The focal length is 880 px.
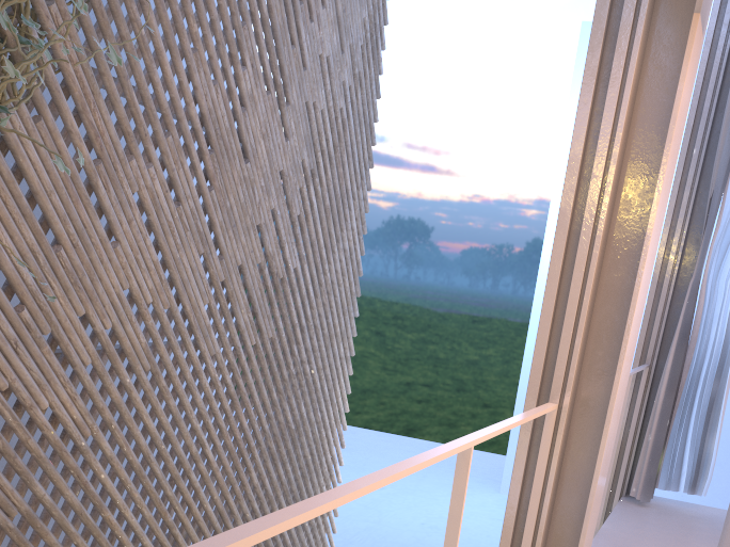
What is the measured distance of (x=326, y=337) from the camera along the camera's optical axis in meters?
5.15

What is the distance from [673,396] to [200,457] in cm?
185

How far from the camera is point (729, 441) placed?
8938 mm

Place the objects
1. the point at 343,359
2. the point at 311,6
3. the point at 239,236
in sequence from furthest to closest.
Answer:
the point at 343,359 > the point at 311,6 > the point at 239,236

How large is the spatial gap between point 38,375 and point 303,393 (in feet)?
7.73

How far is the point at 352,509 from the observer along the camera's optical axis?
8285 millimetres

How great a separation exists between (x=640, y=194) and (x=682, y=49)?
0.21 m

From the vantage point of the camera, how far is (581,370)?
1665mm

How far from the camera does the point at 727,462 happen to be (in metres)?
8.92

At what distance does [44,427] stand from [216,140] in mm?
1399

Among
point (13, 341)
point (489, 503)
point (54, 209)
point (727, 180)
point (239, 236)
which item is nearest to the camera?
point (13, 341)

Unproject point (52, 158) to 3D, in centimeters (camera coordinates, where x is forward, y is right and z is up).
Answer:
(273, -83, 27)

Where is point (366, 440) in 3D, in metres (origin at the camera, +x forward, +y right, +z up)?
(12.14, 0.00, -2.08)

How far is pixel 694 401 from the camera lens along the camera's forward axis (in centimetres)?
329

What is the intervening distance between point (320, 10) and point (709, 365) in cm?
239

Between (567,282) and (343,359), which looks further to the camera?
(343,359)

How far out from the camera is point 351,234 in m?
5.41

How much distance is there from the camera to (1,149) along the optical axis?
8.59 feet

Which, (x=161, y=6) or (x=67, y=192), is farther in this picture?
(x=161, y=6)

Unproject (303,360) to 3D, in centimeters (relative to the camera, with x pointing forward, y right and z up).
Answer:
(483, -32, -42)

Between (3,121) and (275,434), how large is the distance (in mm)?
2315

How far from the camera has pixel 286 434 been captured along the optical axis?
4.63 metres

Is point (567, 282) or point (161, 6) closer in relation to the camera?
point (567, 282)
